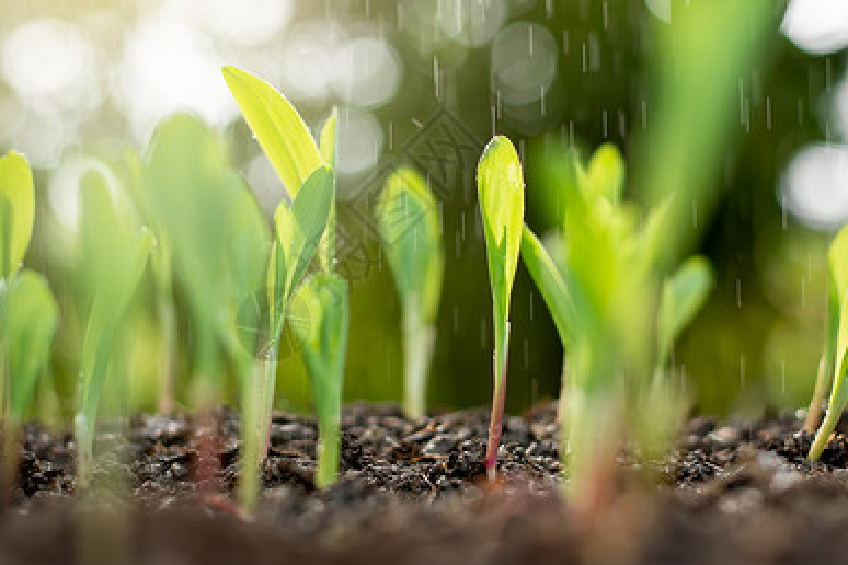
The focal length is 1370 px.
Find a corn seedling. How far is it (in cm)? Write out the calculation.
Location: (288, 252)
Endpoints: (248, 506), (288, 104)
Size in the image = sqrt((288 - 248)^2 + (506 - 104)^2) = 404 px
Actual size ≈ 7.3 cm
Depth = focal length * actual size / size in the image = 1370 * 7.3 / 404 = 24.8 cm
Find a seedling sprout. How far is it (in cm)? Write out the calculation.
Location: (500, 263)
Endpoints: (491, 478), (500, 136)
Size in the image = sqrt((500 - 491)^2 + (478 - 136)^2) = 342 px
Actual size ≈ 6.2 cm
Depth = focal length * actual size / size in the image = 1370 * 6.2 / 342 = 24.8 cm
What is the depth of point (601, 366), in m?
0.214
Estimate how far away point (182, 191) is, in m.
0.216
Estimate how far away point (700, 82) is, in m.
0.190
